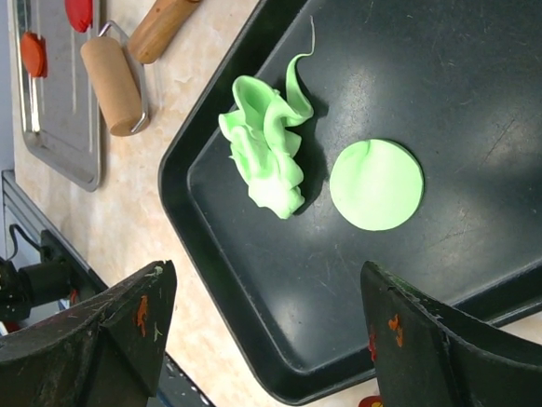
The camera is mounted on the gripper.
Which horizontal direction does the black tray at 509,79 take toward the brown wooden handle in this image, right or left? left
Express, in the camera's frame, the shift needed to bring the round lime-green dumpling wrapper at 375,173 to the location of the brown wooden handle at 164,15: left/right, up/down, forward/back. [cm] 15.5 cm to the left; 13.9 cm up; 8.0 cm forward
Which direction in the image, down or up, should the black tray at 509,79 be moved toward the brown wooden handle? up
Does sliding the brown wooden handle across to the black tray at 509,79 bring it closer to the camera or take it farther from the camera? closer
